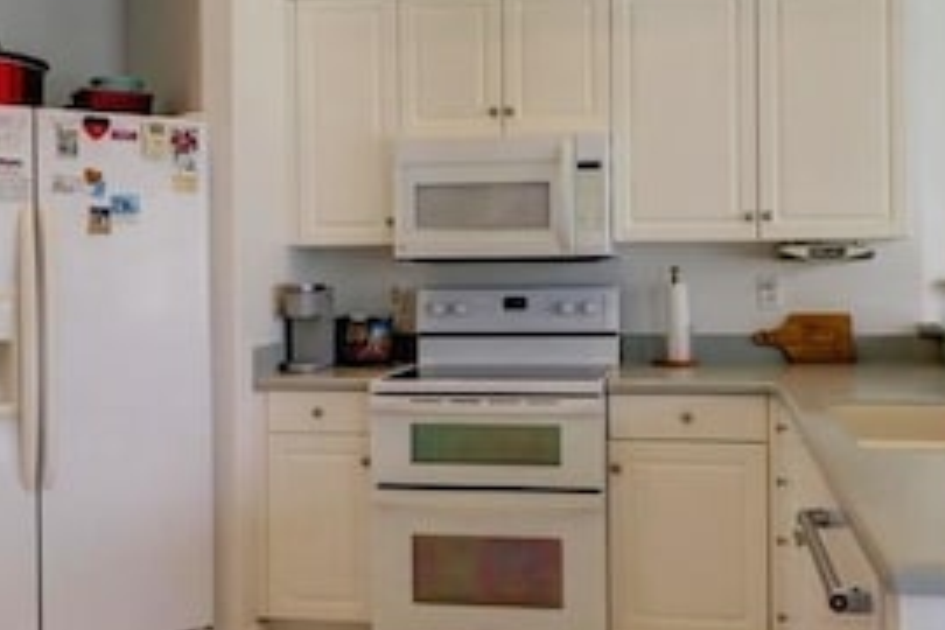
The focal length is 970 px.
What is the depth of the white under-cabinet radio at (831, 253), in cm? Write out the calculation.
Endpoints: (773, 252), (877, 252)
True size ≈ 37.3 cm
Apparent size = 877 − 773 = 104 px
Depth = focal length × true size ÷ apparent size = 970 × 37.3 ÷ 104 = 347.9 cm
